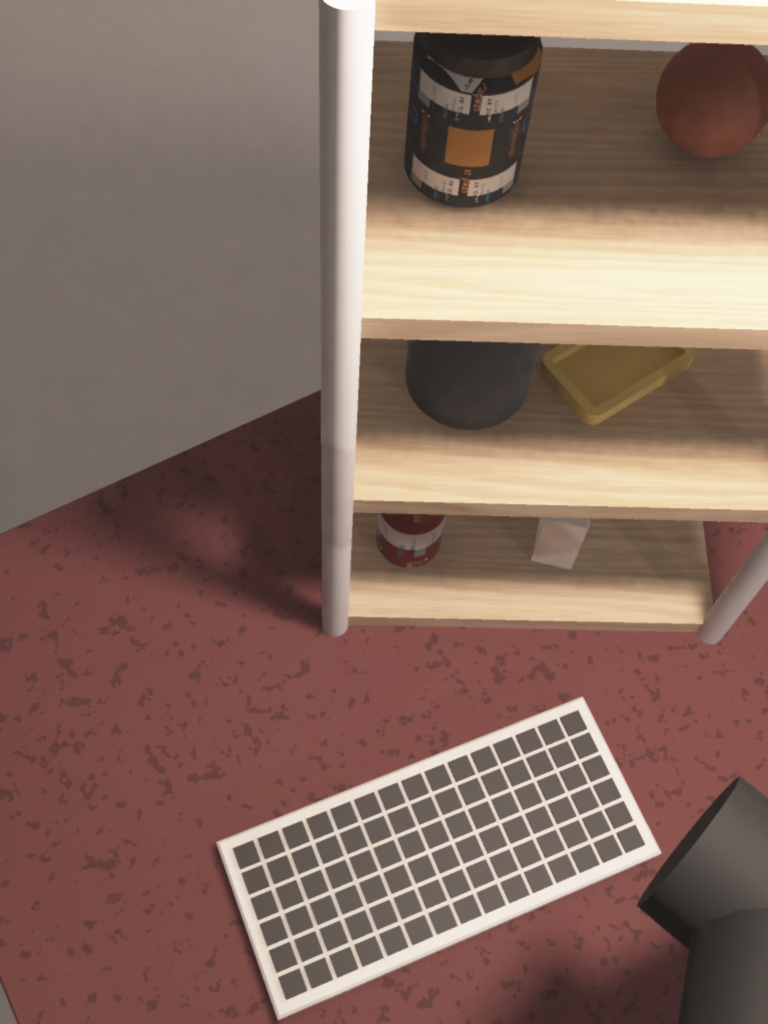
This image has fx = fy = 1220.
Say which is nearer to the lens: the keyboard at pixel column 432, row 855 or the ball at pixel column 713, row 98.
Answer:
The ball
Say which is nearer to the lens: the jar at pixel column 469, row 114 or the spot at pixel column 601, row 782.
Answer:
The jar at pixel column 469, row 114
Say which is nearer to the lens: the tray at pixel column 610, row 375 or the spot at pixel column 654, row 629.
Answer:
The tray at pixel column 610, row 375
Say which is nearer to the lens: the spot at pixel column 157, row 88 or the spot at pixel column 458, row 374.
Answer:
The spot at pixel column 458, row 374
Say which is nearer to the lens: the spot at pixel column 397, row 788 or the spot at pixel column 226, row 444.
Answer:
The spot at pixel column 397, row 788
